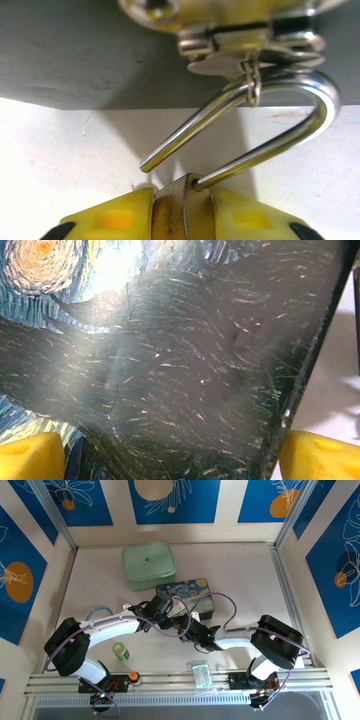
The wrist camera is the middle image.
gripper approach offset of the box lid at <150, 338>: 0.01 m.
